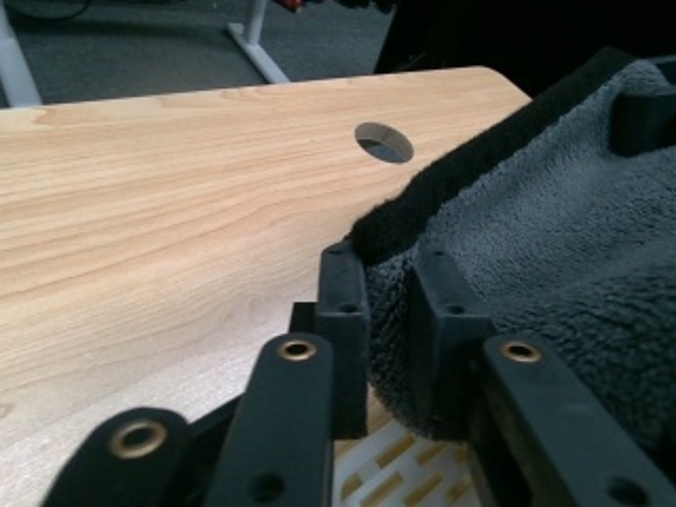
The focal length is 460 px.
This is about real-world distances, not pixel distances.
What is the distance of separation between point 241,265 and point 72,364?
0.09m

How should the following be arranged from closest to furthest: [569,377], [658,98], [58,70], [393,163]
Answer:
[569,377] < [658,98] < [393,163] < [58,70]

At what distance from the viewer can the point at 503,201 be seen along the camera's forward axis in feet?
0.44

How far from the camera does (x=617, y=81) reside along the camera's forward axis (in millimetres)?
167

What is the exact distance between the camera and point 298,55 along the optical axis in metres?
1.74

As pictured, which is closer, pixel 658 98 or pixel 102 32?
pixel 658 98

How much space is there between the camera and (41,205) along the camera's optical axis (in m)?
0.23

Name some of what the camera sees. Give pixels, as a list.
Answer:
- grey fleece cloth (615, 277)

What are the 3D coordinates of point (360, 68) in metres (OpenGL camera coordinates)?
(0.089, 0.739, -1.833)

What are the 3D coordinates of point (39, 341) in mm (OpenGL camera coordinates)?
(-122, -36, -186)

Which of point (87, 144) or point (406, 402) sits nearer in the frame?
point (406, 402)

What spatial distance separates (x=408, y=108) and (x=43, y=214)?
301mm

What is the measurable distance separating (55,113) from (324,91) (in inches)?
7.84

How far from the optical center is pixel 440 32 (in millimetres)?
1241

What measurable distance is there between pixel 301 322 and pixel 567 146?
0.392ft

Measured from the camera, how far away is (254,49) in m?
1.57

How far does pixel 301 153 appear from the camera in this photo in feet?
1.05

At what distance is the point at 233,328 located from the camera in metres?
0.22
